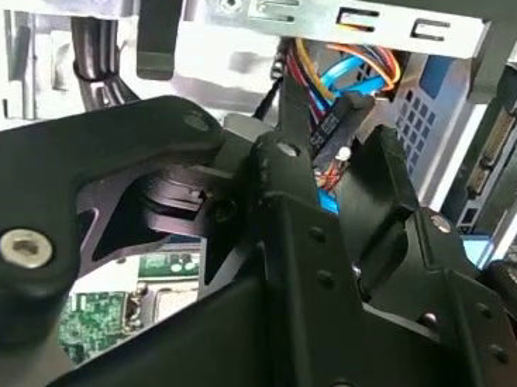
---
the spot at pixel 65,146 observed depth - 9cm
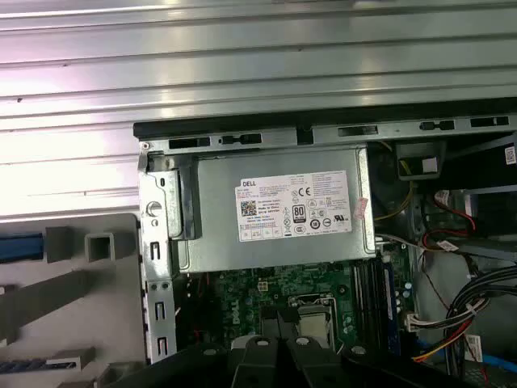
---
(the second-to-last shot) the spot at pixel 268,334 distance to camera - 8cm
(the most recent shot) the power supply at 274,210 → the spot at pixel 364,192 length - 6cm
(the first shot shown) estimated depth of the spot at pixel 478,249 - 23cm
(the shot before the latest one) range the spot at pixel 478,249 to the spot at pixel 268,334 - 17cm
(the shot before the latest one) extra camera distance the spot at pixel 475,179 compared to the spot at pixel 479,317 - 12cm
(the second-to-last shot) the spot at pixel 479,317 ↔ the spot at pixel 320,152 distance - 7cm
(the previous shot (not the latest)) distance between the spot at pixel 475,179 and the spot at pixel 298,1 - 12cm
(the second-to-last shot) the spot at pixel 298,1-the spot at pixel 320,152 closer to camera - the spot at pixel 298,1
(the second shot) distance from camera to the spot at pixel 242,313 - 35cm
